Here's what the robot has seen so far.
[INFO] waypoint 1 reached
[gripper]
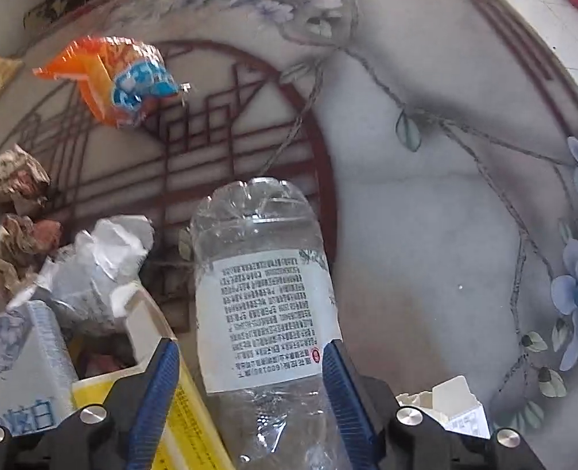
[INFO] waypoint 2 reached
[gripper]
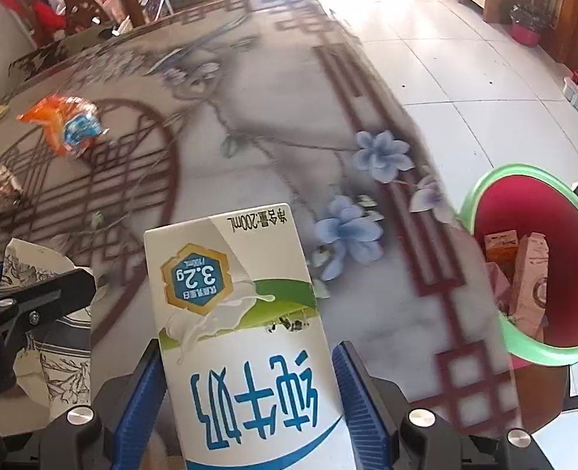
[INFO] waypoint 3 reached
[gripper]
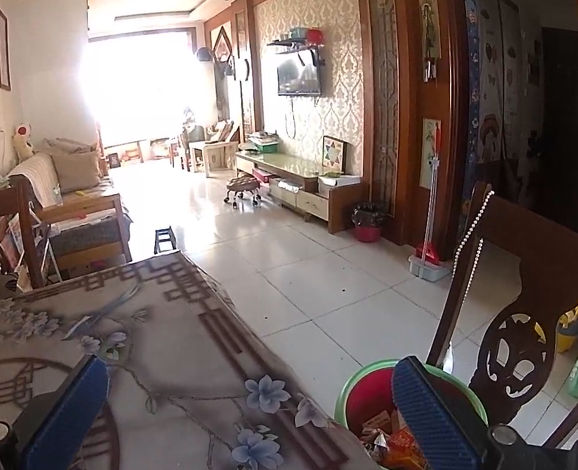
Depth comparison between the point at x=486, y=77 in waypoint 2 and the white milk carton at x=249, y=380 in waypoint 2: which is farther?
the point at x=486, y=77 in waypoint 2
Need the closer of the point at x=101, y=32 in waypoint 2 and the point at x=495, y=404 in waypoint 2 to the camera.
the point at x=495, y=404 in waypoint 2
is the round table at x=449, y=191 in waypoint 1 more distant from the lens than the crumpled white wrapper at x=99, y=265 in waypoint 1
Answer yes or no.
yes
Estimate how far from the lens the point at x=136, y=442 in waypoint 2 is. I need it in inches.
2.9 inches
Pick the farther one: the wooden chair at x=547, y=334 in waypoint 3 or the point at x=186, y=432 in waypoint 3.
the wooden chair at x=547, y=334 in waypoint 3
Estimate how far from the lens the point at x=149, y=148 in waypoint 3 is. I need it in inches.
205.9 inches
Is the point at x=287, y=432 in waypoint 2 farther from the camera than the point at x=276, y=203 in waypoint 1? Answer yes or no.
no
